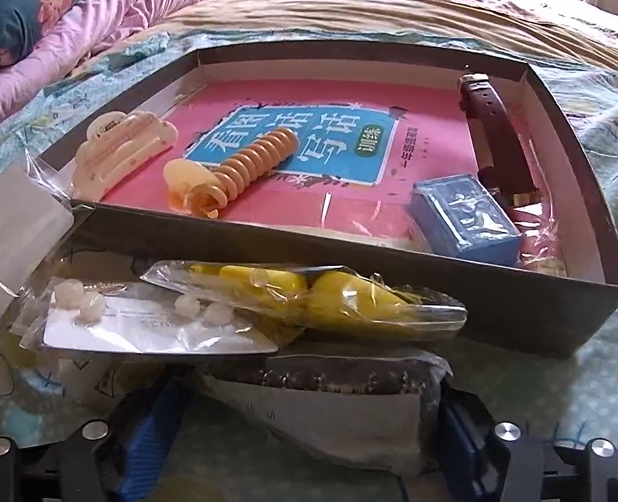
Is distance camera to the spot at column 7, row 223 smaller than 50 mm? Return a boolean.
false
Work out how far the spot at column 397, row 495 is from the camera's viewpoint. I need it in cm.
8.2
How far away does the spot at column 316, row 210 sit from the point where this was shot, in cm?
16.5
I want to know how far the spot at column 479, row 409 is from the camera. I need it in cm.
8.2
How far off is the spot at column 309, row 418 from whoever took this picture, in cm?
8.7
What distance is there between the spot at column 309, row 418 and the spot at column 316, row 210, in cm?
10.0
